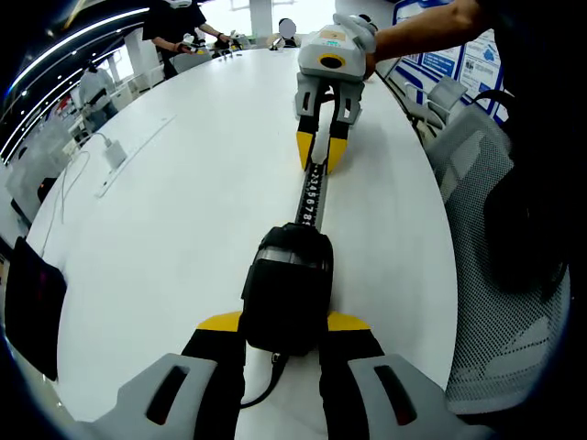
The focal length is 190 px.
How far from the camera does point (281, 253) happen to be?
0.305 ft

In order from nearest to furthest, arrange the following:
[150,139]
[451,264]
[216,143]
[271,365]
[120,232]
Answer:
[271,365] < [451,264] < [120,232] < [216,143] < [150,139]

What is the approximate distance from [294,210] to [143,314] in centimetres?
21.6

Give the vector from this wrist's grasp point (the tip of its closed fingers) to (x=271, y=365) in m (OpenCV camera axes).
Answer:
(-0.018, 0.063, 0.019)

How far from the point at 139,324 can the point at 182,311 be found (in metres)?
0.063

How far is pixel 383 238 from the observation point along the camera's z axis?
0.671ft

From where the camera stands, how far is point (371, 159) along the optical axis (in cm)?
27.9

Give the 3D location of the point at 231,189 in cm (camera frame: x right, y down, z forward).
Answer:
(-7.3, -4.5, 24.3)

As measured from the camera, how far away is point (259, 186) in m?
0.245

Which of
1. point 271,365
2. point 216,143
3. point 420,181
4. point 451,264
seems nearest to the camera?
point 271,365

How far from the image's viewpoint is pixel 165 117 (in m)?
0.405

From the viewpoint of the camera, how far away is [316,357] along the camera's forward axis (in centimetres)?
14.0

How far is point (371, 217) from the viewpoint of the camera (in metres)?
0.219

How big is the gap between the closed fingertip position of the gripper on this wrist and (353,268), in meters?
0.097

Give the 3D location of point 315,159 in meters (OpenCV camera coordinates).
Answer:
(0.042, -0.094, 0.272)

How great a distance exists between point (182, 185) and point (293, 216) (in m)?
0.169

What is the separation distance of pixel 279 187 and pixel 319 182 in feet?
0.168

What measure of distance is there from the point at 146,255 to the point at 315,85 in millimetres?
298

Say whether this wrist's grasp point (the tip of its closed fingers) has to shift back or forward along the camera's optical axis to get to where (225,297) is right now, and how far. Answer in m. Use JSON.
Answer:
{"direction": "forward", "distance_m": 0.056}

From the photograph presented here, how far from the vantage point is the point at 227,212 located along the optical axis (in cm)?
22.3

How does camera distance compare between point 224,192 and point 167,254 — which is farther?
point 224,192

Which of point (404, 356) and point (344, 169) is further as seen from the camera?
point (344, 169)

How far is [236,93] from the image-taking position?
1.476 feet

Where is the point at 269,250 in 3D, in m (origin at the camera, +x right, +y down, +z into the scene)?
(-0.009, 0.013, 0.093)

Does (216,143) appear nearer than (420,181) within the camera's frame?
No

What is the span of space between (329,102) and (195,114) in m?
0.334

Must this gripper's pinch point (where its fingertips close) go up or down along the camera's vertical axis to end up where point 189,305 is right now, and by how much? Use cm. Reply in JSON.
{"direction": "down", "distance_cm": 2.3}
